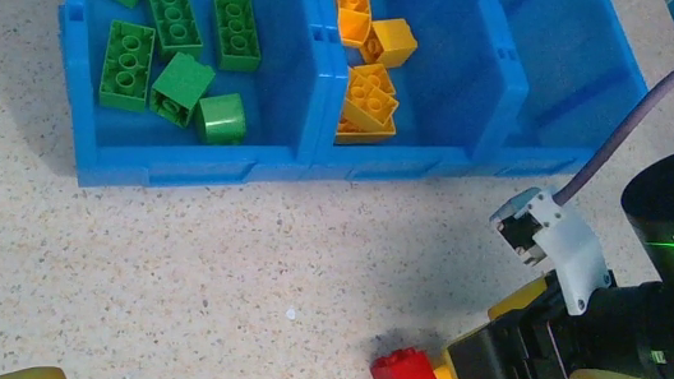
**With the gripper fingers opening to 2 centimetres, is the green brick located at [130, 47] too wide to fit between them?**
yes

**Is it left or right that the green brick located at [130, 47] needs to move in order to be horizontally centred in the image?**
right

